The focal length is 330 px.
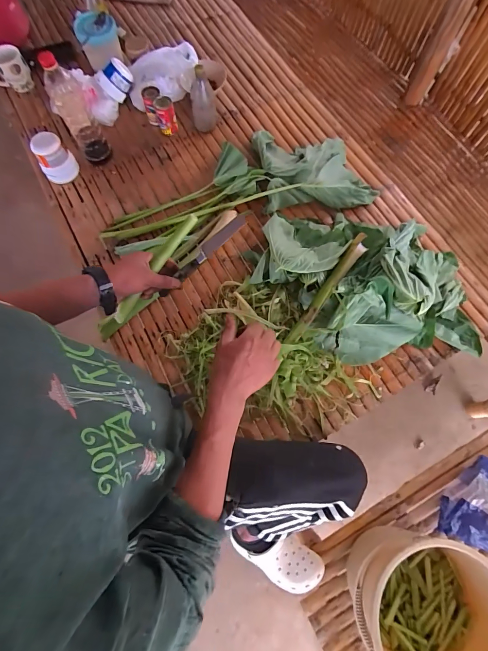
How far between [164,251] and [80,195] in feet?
1.705

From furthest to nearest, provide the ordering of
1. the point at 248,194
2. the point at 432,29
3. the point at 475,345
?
the point at 432,29, the point at 248,194, the point at 475,345

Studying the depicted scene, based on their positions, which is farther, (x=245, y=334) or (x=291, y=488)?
(x=291, y=488)

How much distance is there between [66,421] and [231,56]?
4.307ft

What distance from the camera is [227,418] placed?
0.461m

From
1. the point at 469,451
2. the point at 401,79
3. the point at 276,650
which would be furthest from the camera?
the point at 401,79

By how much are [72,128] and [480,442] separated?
152.8 cm

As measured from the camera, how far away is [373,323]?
77.4cm

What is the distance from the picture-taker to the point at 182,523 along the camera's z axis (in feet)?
1.313

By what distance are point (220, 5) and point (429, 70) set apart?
3.100 feet

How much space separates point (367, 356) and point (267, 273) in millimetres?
309

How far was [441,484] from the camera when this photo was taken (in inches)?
39.52

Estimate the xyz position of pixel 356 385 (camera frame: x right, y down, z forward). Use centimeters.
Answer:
(25.4, 13.6, 74.3)

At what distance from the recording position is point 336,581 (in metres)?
0.936

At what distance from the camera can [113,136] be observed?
100.2 centimetres

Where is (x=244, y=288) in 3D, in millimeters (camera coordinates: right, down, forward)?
(2, -91, 802)

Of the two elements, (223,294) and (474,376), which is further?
(474,376)

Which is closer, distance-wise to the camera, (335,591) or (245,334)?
(245,334)

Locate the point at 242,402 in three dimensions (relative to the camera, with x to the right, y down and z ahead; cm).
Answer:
(-0.2, 11.2, 47.8)

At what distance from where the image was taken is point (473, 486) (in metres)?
0.851

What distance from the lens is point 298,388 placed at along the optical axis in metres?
0.744

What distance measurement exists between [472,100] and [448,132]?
0.132m

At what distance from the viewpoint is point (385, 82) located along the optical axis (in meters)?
1.517
